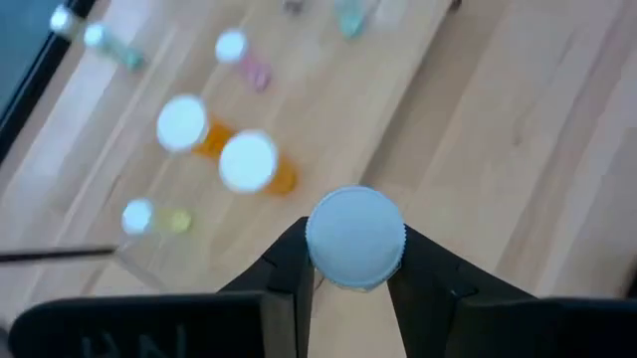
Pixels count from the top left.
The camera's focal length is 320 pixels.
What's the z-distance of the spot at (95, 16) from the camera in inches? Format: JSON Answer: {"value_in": 18.1}
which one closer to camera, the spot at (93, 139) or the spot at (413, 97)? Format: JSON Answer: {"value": "spot at (413, 97)"}
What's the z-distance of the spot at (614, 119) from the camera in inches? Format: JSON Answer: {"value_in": 11.5}
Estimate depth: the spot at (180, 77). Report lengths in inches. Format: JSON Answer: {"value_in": 16.1}
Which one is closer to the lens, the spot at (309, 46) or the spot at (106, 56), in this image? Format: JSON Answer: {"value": "spot at (309, 46)"}
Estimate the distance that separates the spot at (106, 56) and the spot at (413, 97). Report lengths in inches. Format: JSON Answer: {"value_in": 16.4}
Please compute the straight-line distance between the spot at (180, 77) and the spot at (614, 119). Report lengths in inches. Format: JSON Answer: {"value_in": 18.5}
